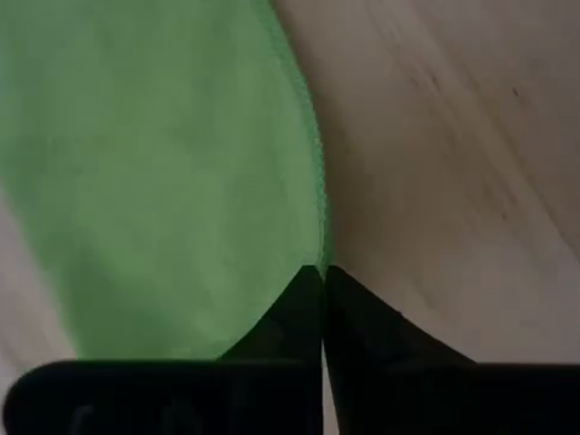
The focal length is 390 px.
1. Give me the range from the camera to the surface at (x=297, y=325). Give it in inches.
The surface at (x=297, y=325) sits about 2.8 in away.
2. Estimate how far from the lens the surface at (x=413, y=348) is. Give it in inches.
Estimated at 2.4 in.
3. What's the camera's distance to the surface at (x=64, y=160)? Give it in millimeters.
172 mm.
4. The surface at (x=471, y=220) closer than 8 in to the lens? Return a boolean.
true
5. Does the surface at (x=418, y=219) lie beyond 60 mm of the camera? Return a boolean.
true
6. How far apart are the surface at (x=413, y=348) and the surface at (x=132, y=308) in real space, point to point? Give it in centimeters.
15.2 cm or so.
